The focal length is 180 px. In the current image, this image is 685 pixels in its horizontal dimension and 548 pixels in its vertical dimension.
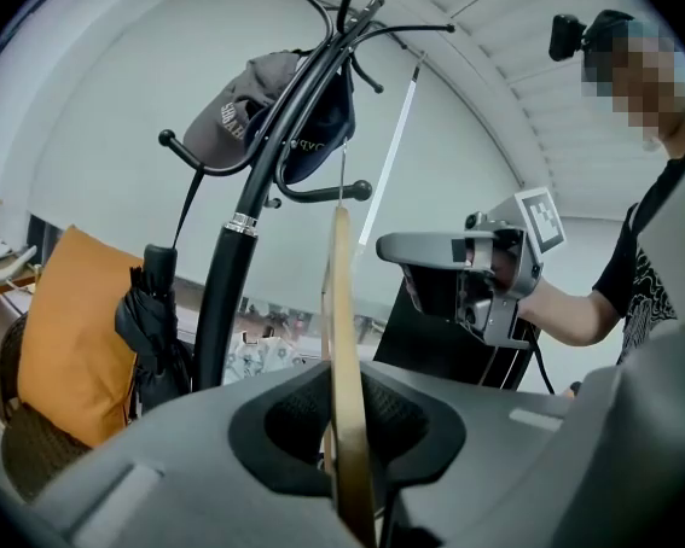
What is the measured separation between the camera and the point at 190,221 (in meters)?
0.504

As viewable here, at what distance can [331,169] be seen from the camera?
68.2 centimetres

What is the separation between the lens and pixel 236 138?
0.220 m

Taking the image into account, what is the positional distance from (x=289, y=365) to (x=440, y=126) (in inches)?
62.49

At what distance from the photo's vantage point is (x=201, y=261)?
21.28 inches

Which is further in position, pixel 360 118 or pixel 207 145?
pixel 360 118

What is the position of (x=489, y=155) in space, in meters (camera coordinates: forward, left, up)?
(1.162, -1.288, 1.039)

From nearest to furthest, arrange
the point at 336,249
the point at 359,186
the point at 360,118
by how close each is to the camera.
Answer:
the point at 336,249
the point at 359,186
the point at 360,118

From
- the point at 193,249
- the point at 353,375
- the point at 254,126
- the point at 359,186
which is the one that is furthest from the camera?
the point at 193,249

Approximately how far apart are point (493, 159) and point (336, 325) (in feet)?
6.648

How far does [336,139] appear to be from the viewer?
230 mm

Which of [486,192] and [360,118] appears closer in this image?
[360,118]

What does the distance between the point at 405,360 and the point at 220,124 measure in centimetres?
72.1

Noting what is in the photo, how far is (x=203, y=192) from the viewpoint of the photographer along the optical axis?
0.507m

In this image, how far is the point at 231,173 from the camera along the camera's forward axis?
18.6 centimetres

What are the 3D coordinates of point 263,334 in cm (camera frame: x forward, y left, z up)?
(79.2, 36.8, -28.7)

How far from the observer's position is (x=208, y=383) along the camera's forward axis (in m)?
0.210

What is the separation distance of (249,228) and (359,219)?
0.618 m

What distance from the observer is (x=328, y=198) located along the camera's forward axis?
0.185 meters

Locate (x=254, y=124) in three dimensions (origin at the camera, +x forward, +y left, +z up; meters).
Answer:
(0.204, 0.127, 0.217)

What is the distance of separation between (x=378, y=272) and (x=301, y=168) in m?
0.675

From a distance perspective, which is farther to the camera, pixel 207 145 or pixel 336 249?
pixel 207 145

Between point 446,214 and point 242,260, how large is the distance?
1132 mm
